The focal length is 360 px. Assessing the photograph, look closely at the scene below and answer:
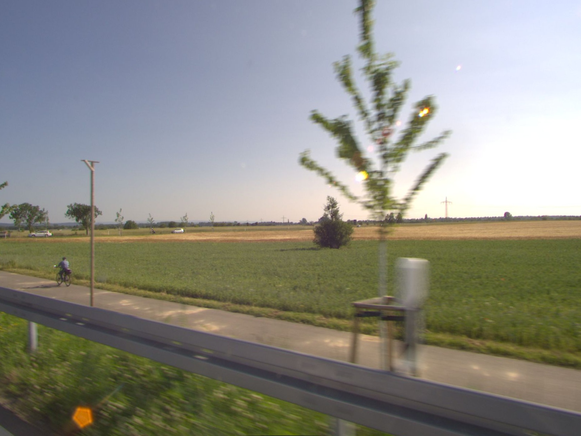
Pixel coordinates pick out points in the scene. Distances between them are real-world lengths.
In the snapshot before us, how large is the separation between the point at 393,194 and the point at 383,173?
0.33 m

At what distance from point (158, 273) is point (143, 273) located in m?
0.97

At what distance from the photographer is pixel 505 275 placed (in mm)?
19264

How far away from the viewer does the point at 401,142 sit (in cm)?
424

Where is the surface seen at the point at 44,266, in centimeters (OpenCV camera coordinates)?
(-1951, 373, 2777)

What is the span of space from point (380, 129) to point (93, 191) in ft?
24.8

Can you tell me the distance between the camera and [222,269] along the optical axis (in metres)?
25.1

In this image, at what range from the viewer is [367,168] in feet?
14.1

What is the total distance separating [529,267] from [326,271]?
43.2 feet

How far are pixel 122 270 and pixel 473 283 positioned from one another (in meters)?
22.6

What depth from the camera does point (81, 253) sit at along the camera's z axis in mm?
39114

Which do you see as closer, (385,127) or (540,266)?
(385,127)

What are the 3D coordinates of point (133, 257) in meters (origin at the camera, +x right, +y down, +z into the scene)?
(-15.44, 3.75, 34.53)

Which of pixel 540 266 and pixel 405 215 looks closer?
pixel 405 215

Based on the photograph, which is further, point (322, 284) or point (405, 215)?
point (322, 284)

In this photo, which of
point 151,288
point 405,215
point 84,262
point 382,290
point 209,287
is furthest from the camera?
point 84,262

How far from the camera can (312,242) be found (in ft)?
182

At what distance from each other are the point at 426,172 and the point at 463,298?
451 inches

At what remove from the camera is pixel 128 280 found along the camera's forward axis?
21.3 meters

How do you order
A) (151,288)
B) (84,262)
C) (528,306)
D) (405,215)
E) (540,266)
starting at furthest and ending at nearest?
(84,262), (540,266), (151,288), (528,306), (405,215)

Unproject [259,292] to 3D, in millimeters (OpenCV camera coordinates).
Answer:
(-1500, 3437, 16943)

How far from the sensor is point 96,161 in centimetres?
903

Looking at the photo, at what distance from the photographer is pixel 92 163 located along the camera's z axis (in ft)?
29.5
